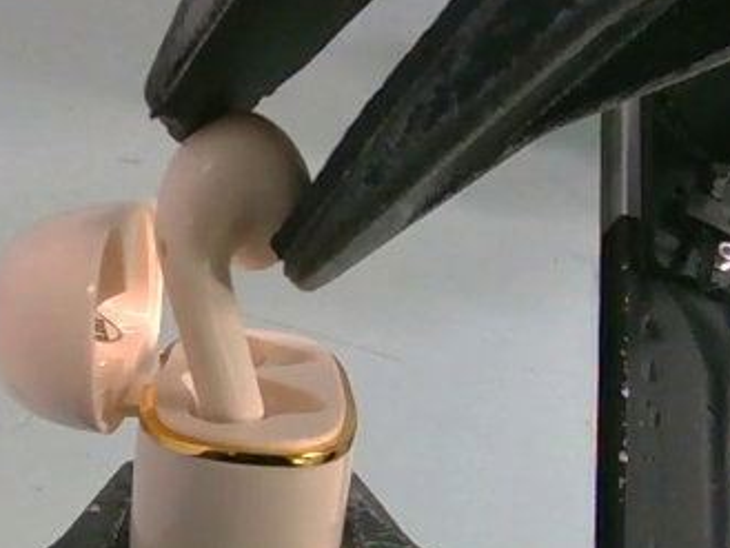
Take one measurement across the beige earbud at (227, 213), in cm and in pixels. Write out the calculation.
True size ≈ 2.9 cm
Edges: (193, 399), (246, 113)
Size in the image = √((246 - 193)² + (399 - 113)²) = 291 px
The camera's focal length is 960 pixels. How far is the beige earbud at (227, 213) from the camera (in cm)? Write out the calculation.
Distance = focal length · true size / size in the image = 960 · 2.9 / 291 = 9.6 cm
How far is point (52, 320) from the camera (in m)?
0.093
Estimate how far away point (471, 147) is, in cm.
8.0
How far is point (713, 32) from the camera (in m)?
0.093
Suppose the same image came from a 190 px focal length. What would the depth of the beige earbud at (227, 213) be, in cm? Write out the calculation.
Distance = focal length · true size / size in the image = 190 · 2.9 / 291 = 1.9 cm
